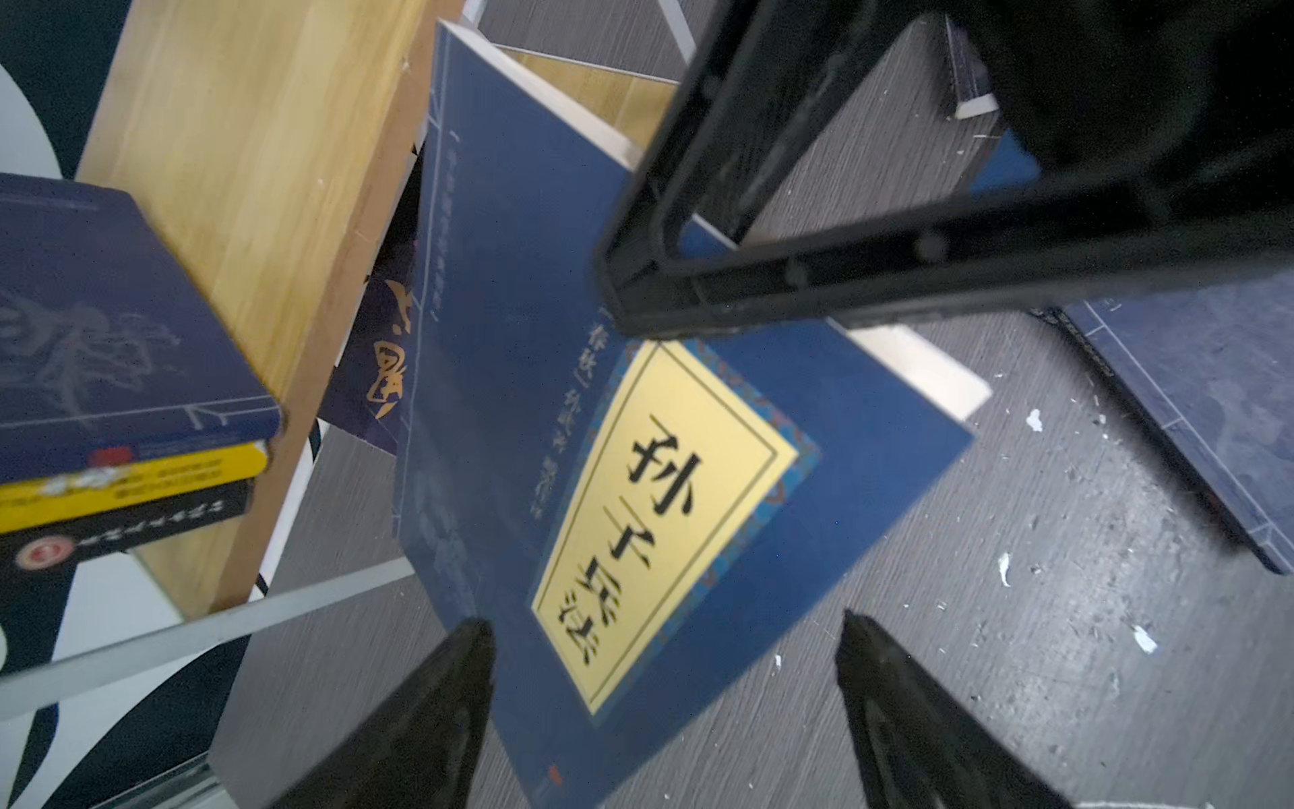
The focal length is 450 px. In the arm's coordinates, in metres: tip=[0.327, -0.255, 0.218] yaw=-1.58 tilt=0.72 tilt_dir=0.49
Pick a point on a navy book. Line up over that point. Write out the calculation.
Navy book: pixel (665, 504)
Going straight down, the gripper lands at: (667, 638)
Error right in the image ≈ 0.003 m
Error up in the image ≈ 0.028 m
Image right, in the arm's axes = (cos(yaw), sin(yaw)) = (cos(-1.58), sin(-1.58)) = (-0.009, -1.000)
Image up, in the arm's axes = (-sin(yaw), cos(yaw)) = (1.000, -0.009)
Move = error right × image right + error up × image up = 0.003 × (-0.009, -1.000) + 0.028 × (1.000, -0.009) = (0.028, -0.003) m
Goal = tip + move = (0.327, -0.255) + (0.028, -0.003) = (0.355, -0.258) m
Distance to move = √(0.028² + (-0.003)²) = 0.028 m
Lined up already (within 0.02 m)? 0.028 ≥ 0.02, so no
